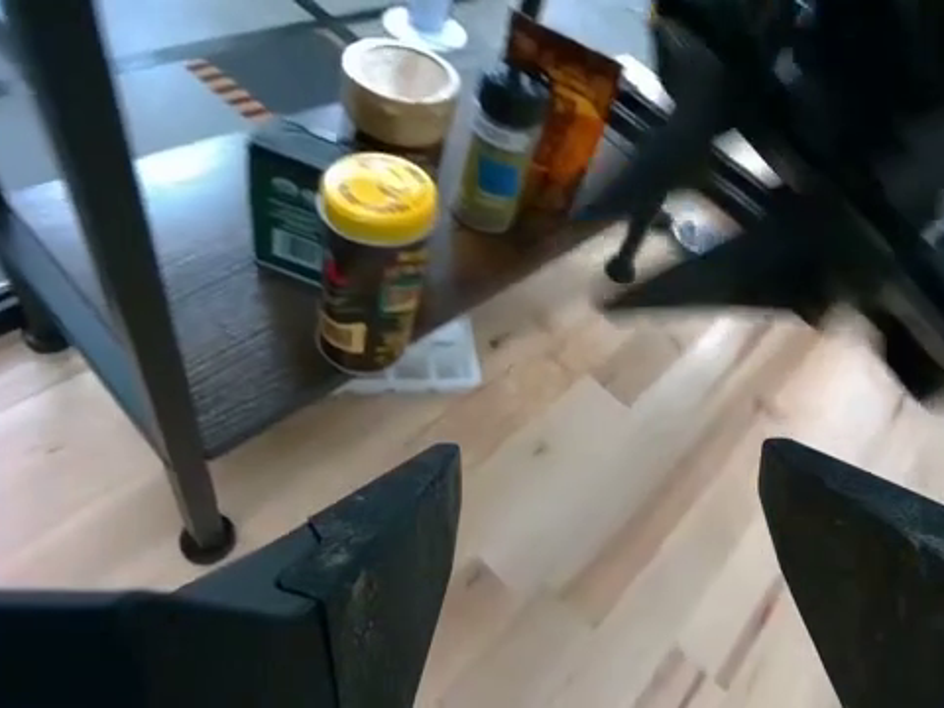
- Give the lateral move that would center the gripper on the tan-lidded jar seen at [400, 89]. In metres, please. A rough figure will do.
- 0.08 metres to the left
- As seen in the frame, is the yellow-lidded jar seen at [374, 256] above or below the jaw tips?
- above
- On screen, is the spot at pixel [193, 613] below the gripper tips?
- yes
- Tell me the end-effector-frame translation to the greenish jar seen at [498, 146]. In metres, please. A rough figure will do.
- 0.04 metres to the left, 0.05 metres up, 0.30 metres forward
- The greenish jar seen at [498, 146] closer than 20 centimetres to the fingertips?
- no
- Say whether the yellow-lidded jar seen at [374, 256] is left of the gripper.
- yes
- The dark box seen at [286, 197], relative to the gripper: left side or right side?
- left
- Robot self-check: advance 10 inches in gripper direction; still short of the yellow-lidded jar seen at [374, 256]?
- no
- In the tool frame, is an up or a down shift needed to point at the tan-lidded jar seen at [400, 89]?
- up
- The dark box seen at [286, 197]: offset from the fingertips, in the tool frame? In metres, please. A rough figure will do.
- 0.14 metres to the left, 0.02 metres up, 0.24 metres forward
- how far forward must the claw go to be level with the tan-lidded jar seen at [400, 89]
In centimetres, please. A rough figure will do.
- ~25 centimetres
